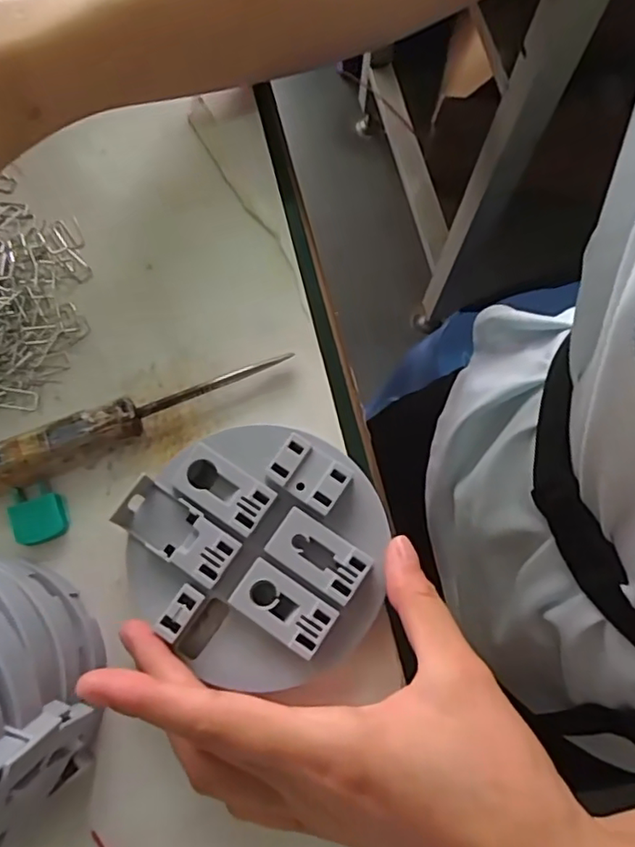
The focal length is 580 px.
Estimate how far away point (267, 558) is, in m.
0.22
